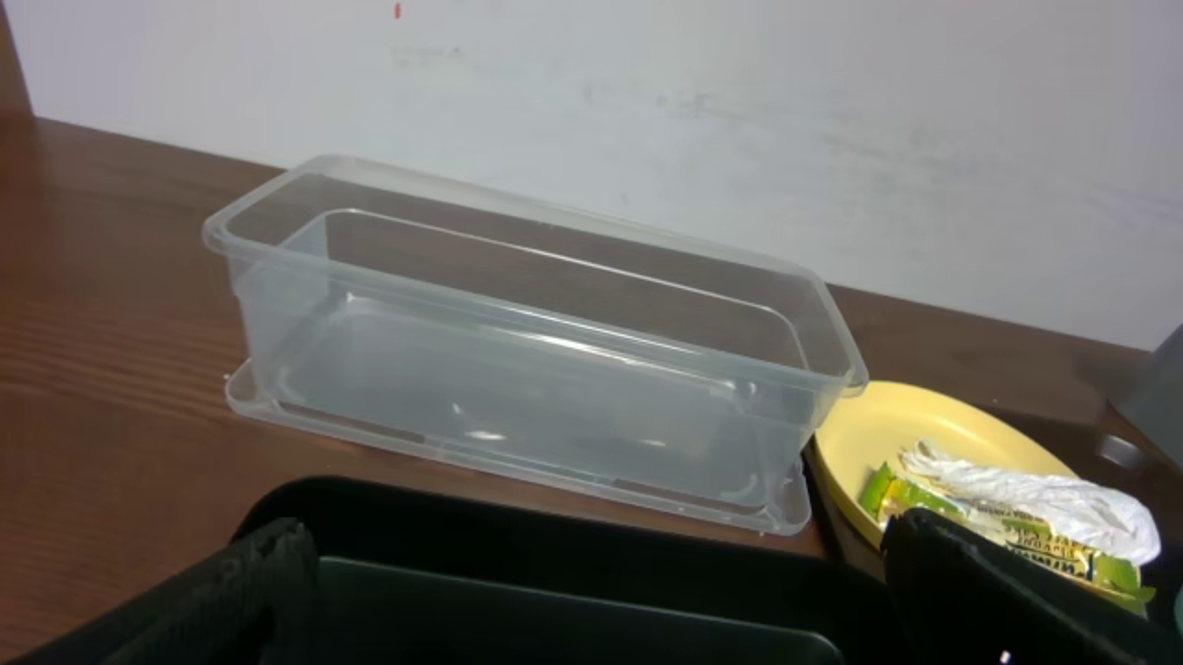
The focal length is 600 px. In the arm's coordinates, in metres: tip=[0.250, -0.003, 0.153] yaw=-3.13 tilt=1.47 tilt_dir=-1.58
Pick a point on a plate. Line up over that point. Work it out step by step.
Plate: at (877, 423)
Where the gripper would land: below the image
Gap right in the image: about 0.238 m
Gap up in the image: about 0.261 m
Image right, in the arm's axes = (cos(yaw), sin(yaw)) = (cos(-3.13), sin(-3.13)) = (-1.000, -0.012)
Image up, in the arm's axes = (-sin(yaw), cos(yaw)) = (0.012, -1.000)
Move = gap right * image right + gap up * image up = 0.238 * (-1.000, -0.012) + 0.261 * (0.012, -1.000) = (-0.235, -0.264) m
Goal = tip + move = (0.250, -0.003) + (-0.235, -0.264) = (0.015, -0.267) m
Length of the move = sqrt((-0.235)^2 + (-0.264)^2) = 0.353 m
Lined up before moving (within 0.02 m)? 0.353 >= 0.02, so no
